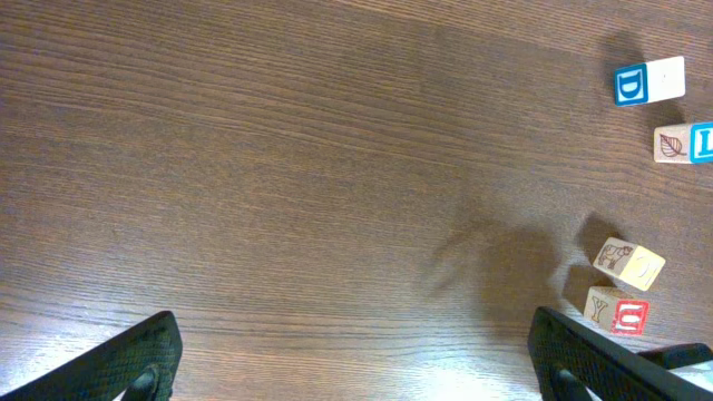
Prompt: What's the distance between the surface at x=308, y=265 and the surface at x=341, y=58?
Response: about 163mm

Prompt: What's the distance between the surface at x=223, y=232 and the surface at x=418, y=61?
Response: about 200mm

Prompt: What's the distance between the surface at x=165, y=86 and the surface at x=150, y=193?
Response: about 80mm

